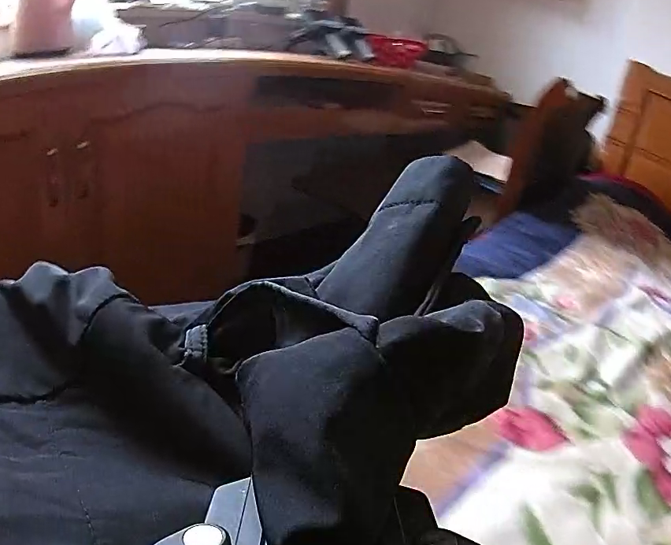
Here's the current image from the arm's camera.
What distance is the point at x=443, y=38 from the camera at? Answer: The point at x=443, y=38 sits about 1.73 metres away.
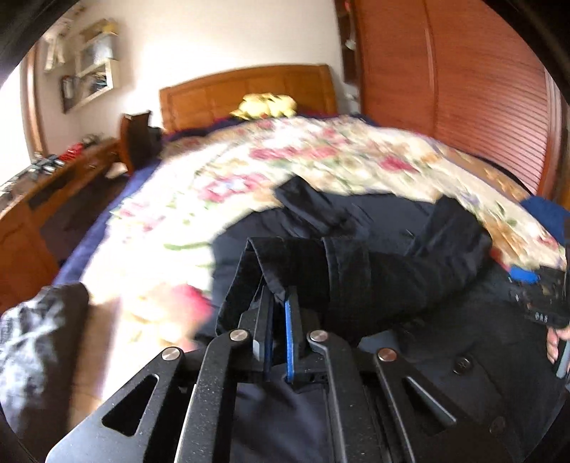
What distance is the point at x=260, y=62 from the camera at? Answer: The point at x=260, y=62 sits about 1.33 metres away.
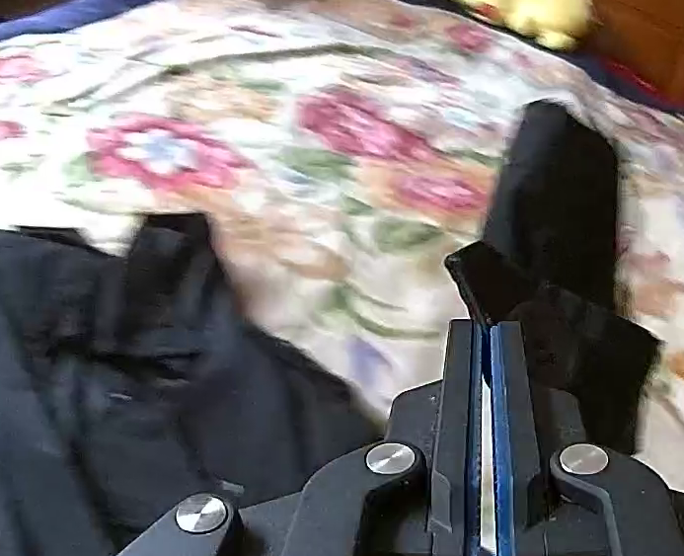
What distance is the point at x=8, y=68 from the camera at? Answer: The point at x=8, y=68 sits about 0.70 metres away.
